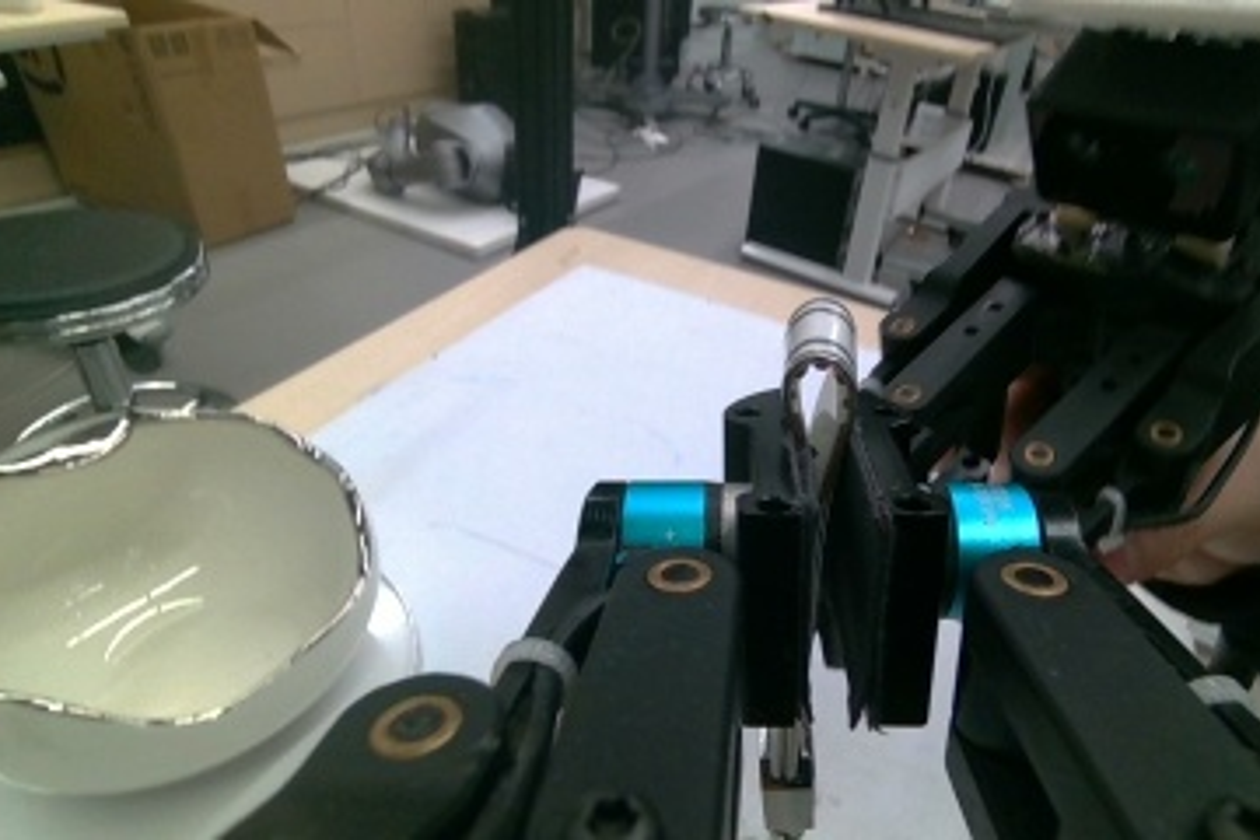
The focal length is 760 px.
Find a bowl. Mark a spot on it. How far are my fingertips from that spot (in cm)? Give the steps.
Where the fingertips would meet: pixel (800, 470), depth ≈ 11.4 cm
Bowl: pixel (187, 575), depth ≈ 30.5 cm
Ahead = object depth − fingertip depth = 30.5 − 11.4 = 19.1 cm
Right of the fingertips ≈ -23.1 cm
Down from the fingertips ≈ 5.6 cm
Distance = √(ahead² + right² + down²) = √(19.1² + (-23.1)² + 5.6²) = 30.5 cm
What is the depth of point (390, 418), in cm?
47.3
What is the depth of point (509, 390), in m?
0.52
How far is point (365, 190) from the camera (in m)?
2.33
